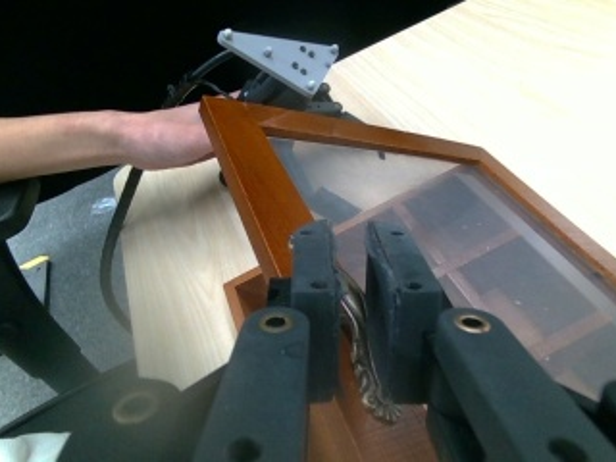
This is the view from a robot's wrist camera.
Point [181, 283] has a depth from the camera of 0.363 meters.
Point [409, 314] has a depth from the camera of 0.079 meters.
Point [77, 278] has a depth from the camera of 1.445 meters.
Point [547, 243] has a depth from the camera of 0.255 meters.
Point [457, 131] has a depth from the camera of 0.391 meters.
